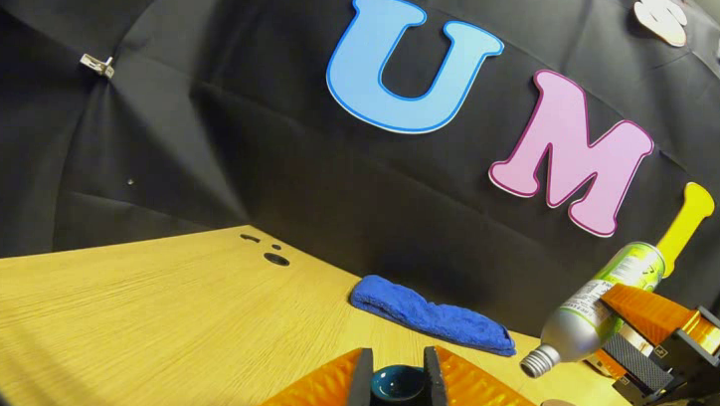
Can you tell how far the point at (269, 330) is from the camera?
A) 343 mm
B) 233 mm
A)
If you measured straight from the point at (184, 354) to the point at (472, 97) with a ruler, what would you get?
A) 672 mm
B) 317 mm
A)
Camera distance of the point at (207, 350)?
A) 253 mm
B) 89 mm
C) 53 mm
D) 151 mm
A)
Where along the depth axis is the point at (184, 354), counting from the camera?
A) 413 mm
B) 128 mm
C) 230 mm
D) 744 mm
C)
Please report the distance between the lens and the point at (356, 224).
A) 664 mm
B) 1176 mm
A)
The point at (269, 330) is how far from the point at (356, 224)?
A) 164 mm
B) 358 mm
B)
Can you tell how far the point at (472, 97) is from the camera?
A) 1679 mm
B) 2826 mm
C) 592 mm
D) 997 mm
C)
